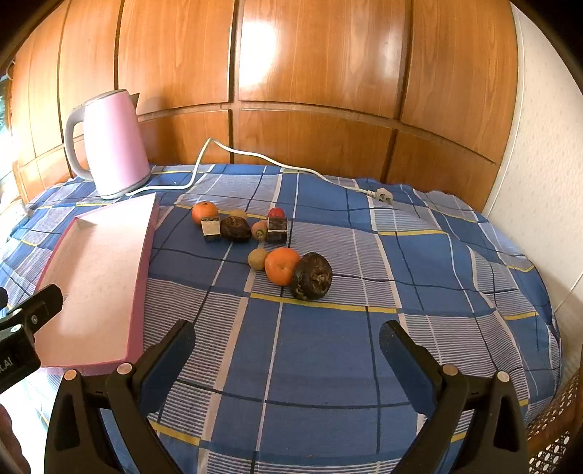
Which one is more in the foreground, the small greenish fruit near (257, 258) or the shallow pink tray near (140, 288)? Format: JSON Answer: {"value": "shallow pink tray"}
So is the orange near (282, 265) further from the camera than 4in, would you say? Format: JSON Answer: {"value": true}
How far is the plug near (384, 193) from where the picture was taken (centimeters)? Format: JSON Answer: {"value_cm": 41.0}
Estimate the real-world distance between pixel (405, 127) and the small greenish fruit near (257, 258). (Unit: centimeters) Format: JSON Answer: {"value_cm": 47.6}
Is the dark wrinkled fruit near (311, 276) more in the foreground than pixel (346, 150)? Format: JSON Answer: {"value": true}
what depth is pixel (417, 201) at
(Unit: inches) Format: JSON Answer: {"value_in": 17.7}
